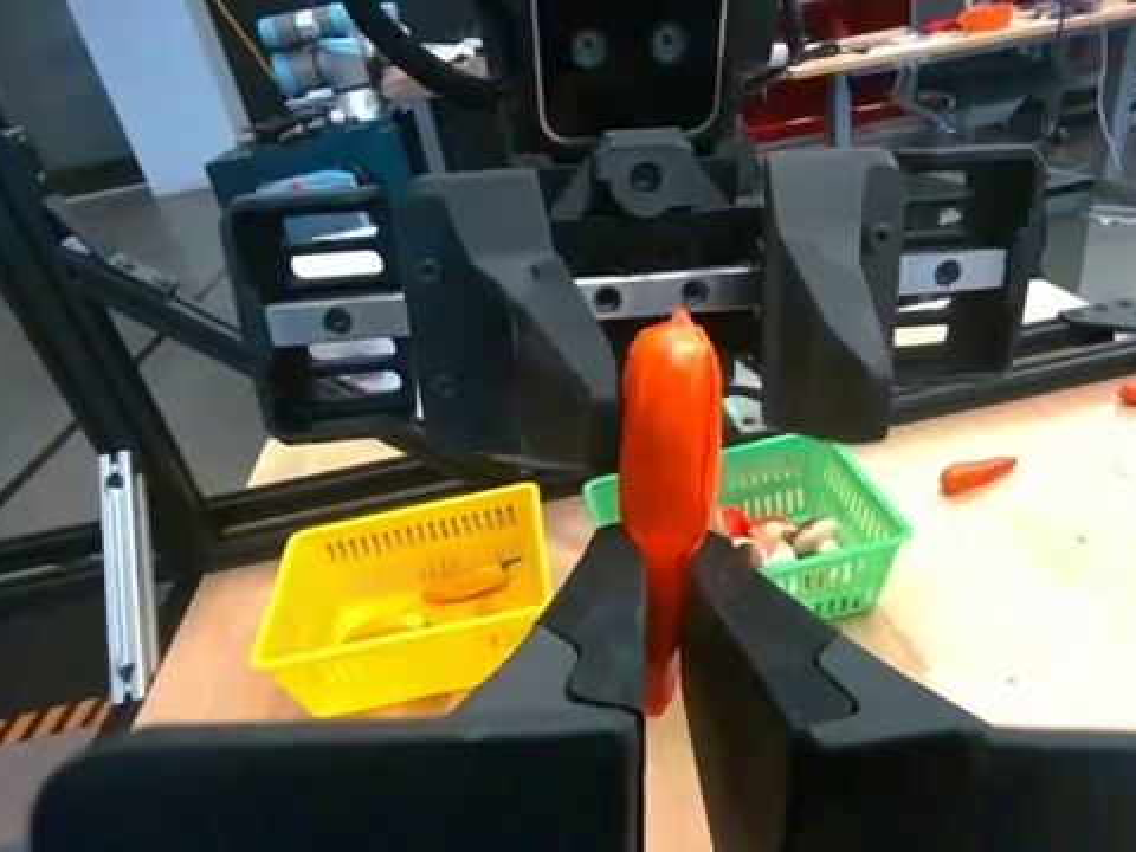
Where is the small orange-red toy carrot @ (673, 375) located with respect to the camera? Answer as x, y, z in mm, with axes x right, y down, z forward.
(9, -7, 94)
